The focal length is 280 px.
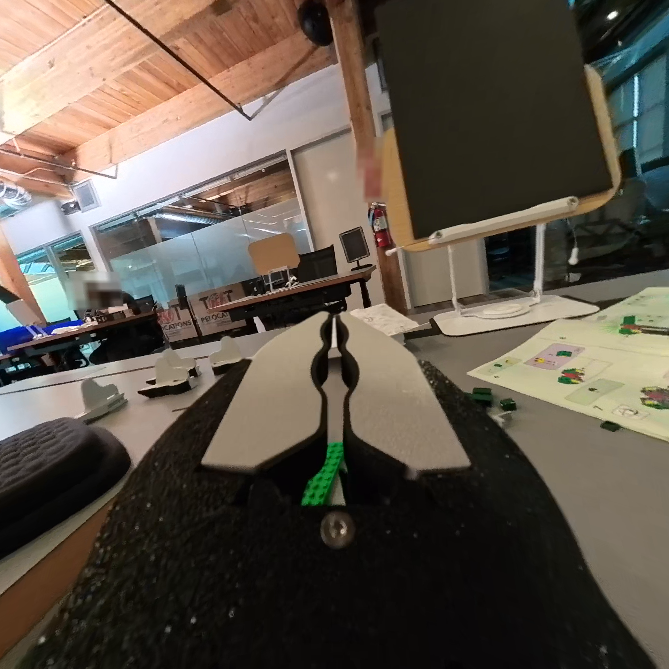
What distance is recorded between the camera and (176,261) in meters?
4.625

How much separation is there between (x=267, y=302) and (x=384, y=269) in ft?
3.709

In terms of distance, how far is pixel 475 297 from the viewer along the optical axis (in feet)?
11.978

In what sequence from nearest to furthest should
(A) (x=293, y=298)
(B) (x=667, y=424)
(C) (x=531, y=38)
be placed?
(B) (x=667, y=424) < (C) (x=531, y=38) < (A) (x=293, y=298)

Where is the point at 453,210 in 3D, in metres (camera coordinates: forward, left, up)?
(0.476, -0.202, 0.211)

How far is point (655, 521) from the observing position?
142mm

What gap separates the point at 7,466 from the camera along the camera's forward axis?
22.4 centimetres

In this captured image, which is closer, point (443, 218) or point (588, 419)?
point (588, 419)

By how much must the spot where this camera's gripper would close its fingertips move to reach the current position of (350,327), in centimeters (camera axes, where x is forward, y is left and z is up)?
(-3.0, -0.6, -0.6)

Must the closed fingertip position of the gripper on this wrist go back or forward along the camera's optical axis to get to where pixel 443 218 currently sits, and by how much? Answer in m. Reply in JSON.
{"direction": "forward", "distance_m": 0.336}

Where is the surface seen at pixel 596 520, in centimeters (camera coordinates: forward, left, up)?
(14.9, -13.9, -9.9)

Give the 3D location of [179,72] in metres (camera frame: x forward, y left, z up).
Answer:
(3.373, 1.857, 3.151)

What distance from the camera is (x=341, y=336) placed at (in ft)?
0.379

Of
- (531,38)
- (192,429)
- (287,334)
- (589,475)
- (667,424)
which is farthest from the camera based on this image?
(531,38)

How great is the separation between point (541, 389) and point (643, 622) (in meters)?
0.188

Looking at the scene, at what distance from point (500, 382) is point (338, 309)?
2418 mm

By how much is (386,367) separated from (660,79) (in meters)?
7.045

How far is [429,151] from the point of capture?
488 mm

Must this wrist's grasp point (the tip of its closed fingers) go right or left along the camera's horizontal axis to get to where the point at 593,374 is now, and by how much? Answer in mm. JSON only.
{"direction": "right", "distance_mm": 249}

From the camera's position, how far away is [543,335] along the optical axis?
362mm

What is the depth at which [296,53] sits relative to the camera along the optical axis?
328.6 cm

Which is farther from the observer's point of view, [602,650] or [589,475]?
[589,475]

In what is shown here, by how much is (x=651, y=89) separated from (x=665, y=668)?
6991 millimetres

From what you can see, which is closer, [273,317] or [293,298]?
[293,298]

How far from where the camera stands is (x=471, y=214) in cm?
46.8

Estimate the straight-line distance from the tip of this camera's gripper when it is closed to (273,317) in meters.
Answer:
2.637

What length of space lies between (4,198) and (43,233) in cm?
160.8
